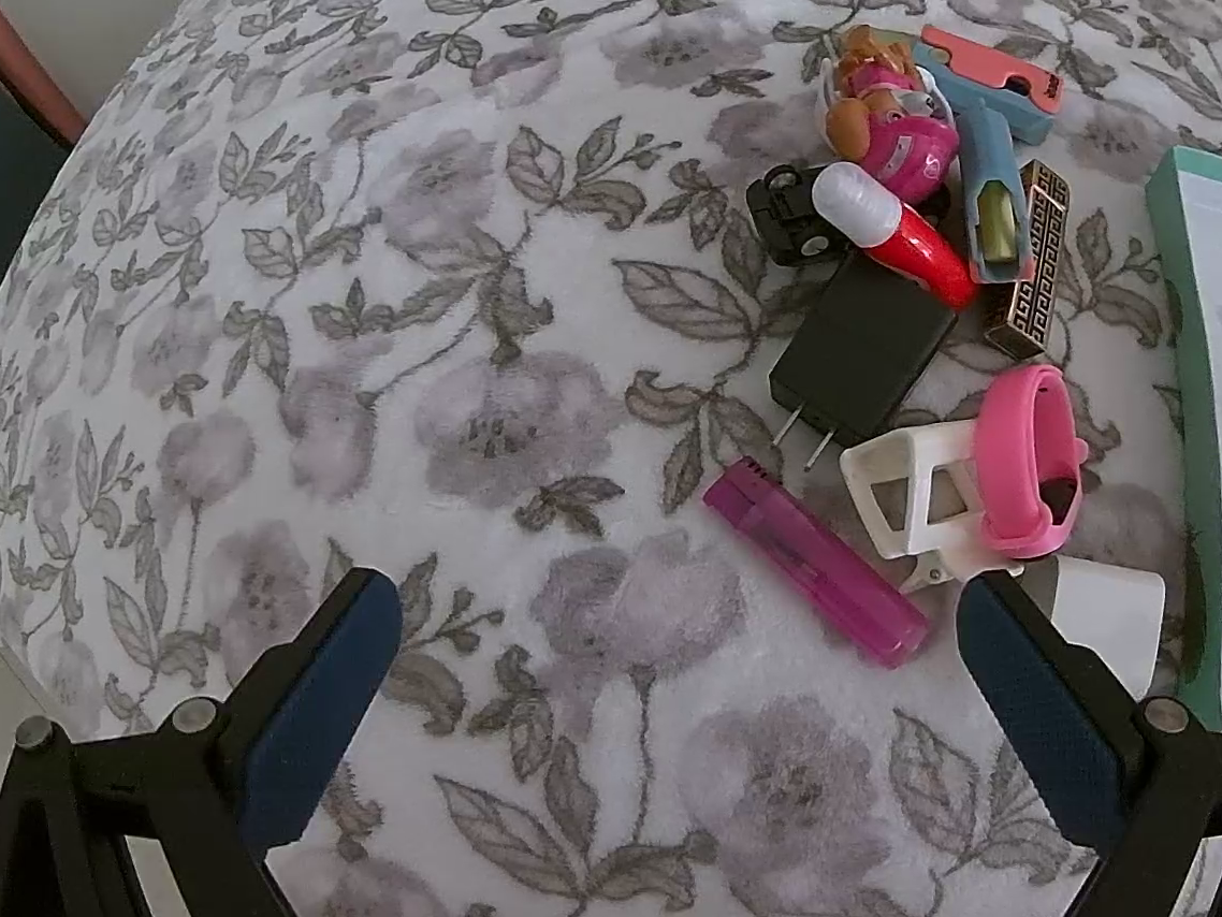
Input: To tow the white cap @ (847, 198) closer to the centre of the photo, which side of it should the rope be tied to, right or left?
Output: left
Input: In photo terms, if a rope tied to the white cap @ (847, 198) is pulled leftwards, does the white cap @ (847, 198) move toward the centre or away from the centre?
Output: toward the centre
